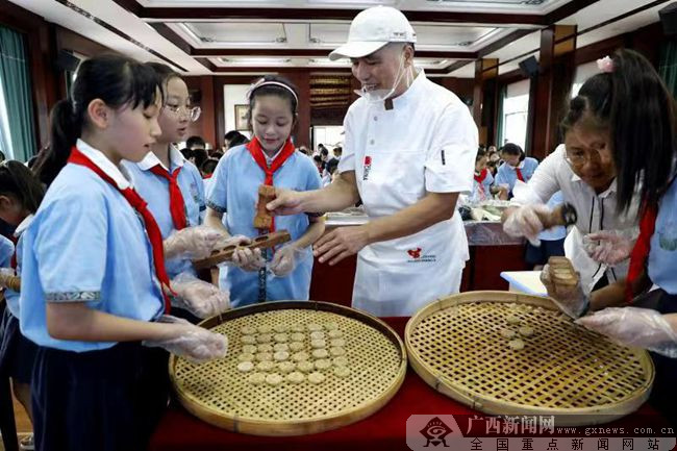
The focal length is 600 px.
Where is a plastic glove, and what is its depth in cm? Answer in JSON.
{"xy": [191, 341], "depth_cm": 134.6}
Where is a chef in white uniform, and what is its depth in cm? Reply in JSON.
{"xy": [397, 173], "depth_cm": 194.7}
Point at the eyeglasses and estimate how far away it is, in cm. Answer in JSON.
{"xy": [585, 156], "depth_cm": 175.1}
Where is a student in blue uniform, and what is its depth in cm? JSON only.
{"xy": [654, 180], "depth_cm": 142.7}
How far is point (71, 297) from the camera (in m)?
1.227
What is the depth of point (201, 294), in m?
1.655
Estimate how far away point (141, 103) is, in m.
1.392
